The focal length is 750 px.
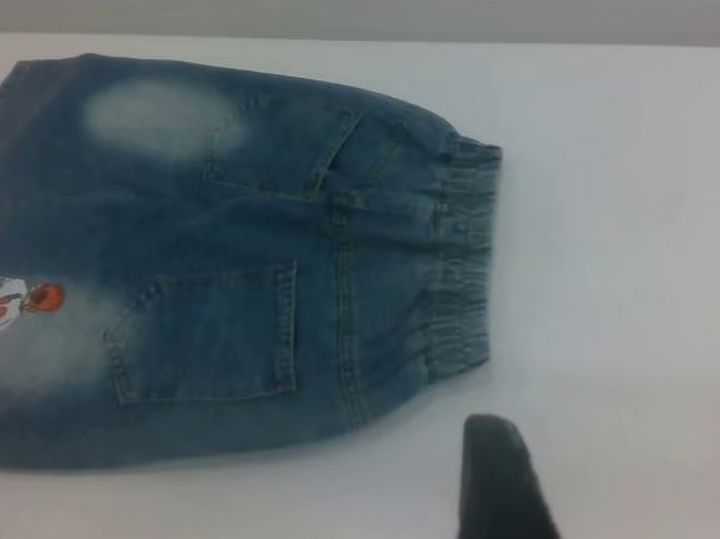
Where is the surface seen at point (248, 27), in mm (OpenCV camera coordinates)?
(-116, -252, 783)

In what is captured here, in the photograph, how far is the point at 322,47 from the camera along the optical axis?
2.309 feet

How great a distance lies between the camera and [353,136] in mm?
613

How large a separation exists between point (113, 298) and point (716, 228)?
16.51 inches

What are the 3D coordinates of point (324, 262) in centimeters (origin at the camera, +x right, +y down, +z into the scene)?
(-2.5, -0.5, 52.8)

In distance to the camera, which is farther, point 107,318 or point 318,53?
point 318,53

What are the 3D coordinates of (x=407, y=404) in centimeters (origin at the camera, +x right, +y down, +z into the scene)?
(2.9, 8.4, 46.6)

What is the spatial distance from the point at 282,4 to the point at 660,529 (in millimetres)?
583

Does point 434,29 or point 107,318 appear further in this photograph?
point 434,29

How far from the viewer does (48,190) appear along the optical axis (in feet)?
1.98

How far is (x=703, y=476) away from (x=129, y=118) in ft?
1.68

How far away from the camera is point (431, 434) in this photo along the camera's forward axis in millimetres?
452

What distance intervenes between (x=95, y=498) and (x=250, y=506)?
0.09m

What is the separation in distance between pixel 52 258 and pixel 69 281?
0.086 ft

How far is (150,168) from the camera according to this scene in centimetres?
60.6

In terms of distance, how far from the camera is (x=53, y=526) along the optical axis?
43.7 cm

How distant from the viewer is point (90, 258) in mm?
535

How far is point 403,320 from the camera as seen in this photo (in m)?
0.49

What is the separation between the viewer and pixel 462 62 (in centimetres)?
67.1

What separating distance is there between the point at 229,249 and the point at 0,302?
0.16 metres
